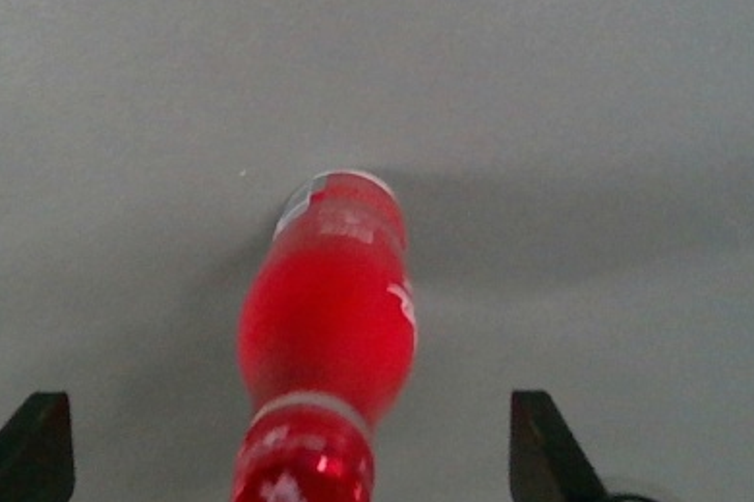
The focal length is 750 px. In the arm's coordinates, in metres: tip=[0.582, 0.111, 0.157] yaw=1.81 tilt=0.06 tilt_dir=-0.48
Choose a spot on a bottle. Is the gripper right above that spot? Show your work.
Bottle: pixel (327, 323)
Going straight down, the gripper lands at: (282, 405)
Offset right in the image ≈ 0.008 m
Offset up in the image ≈ 0.005 m
Image right, in the arm's axes = (cos(yaw), sin(yaw)) = (cos(1.81), sin(1.81)) = (-0.237, 0.972)
Image up, in the arm's axes = (-sin(yaw), cos(yaw)) = (-0.972, -0.237)
Move = offset right × image right + offset up × image up = 0.008 × (-0.237, 0.972) + 0.005 × (-0.972, -0.237) = (-0.007, 0.007) m
Goal = tip + move = (0.582, 0.111) + (-0.007, 0.007) = (0.575, 0.118) m
Length of the move = √((-0.007)² + 0.007²) = 0.010 m
Lined up (within 0.02 m)? 0.010 < 0.02, so yes
